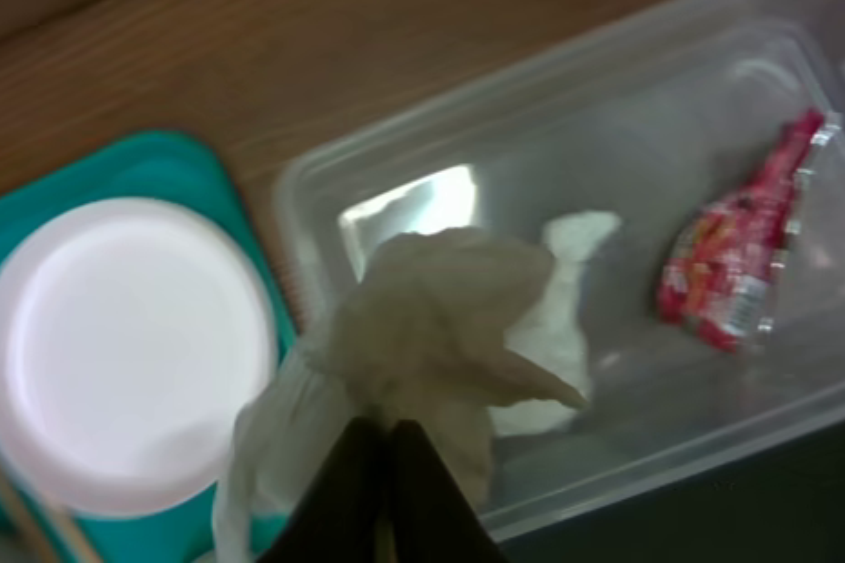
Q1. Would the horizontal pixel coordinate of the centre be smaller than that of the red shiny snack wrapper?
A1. yes

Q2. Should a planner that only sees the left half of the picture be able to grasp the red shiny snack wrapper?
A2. no

